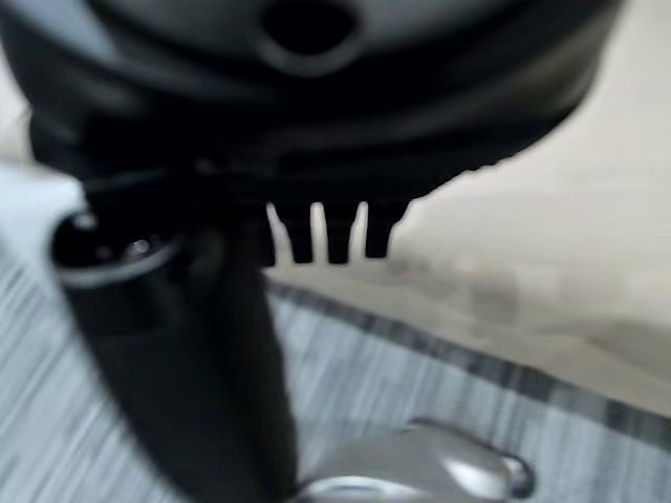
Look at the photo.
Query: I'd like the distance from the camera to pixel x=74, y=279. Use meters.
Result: 0.066 meters
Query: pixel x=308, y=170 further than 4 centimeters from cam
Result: yes
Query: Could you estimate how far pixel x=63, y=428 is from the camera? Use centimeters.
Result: 79.9 centimeters
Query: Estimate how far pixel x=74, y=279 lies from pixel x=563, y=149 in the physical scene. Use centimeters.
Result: 32.2 centimeters
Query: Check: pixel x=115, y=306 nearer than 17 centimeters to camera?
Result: yes
